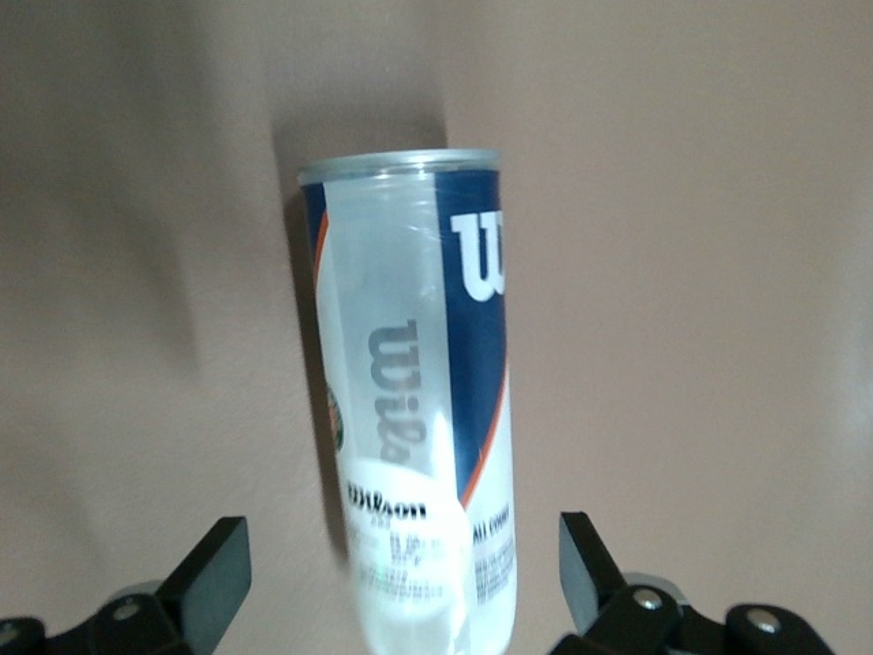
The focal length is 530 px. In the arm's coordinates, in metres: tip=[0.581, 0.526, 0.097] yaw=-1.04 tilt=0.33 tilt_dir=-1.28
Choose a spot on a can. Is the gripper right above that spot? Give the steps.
Can: at (409, 396)
Where the gripper would land: (391, 496)
Gap right in the image ≈ 0.006 m
Gap up in the image ≈ 0.036 m
Image right, in the arm's axes = (cos(yaw), sin(yaw)) = (cos(-1.04), sin(-1.04)) = (0.506, -0.862)
Image up, in the arm's axes = (-sin(yaw), cos(yaw)) = (0.862, 0.506)
Move = gap right × image right + gap up × image up = 0.006 × (0.506, -0.862) + 0.036 × (0.862, 0.506) = (0.034, 0.013) m
Goal = tip + move = (0.581, 0.526) + (0.034, 0.013) = (0.615, 0.539) m
Distance to move = √(0.034² + 0.013²) = 0.036 m
Lined up (within 0.02 m)? 0.036 ≥ 0.02, so no
